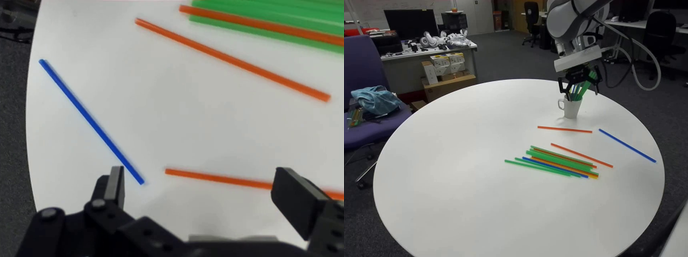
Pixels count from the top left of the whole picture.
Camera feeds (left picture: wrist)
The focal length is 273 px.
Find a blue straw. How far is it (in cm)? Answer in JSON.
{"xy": [91, 122], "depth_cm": 41.7}
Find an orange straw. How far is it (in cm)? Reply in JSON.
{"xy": [219, 178], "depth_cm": 36.2}
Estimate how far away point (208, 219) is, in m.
0.380
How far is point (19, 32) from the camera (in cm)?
132.8
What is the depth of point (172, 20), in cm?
34.4
